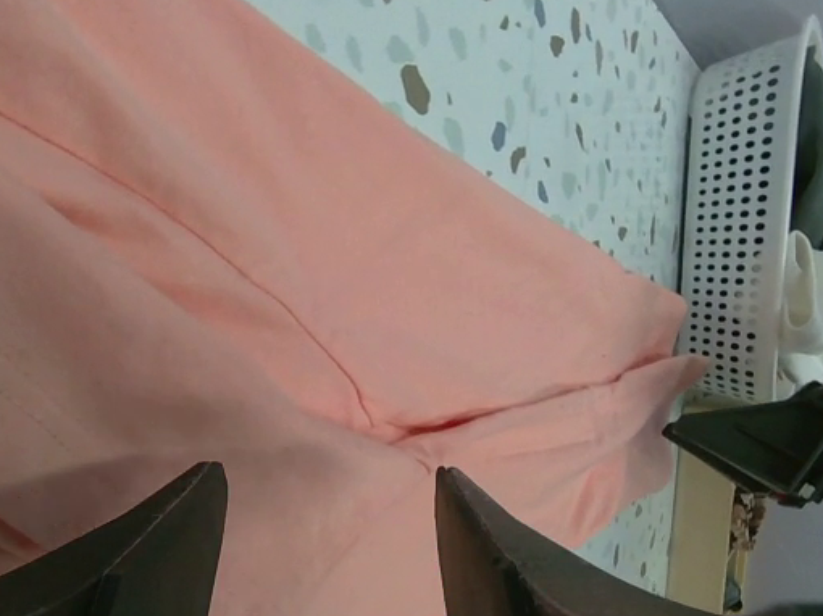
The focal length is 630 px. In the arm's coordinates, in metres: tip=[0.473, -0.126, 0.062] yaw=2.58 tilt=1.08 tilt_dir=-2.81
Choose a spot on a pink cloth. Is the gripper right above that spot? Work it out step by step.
Pink cloth: at (144, 247)
Spot straight below the gripper: (227, 455)
Offset right in the image ≈ -0.019 m
Offset up in the image ≈ 0.055 m
Image right, in the arm's axes = (cos(yaw), sin(yaw)) = (cos(2.58), sin(2.58)) = (-0.846, 0.533)
Image up, in the arm's axes = (-sin(yaw), cos(yaw)) = (-0.533, -0.846)
Move = offset right * image right + offset up * image up = -0.019 * (-0.846, 0.533) + 0.055 * (-0.533, -0.846) = (-0.013, -0.057) m
Goal = tip + move = (0.473, -0.126) + (-0.013, -0.057) = (0.460, -0.183) m
Length of the move = sqrt((-0.013)^2 + (-0.057)^2) = 0.058 m
Lined up (within 0.02 m)? 0.058 >= 0.02, so no
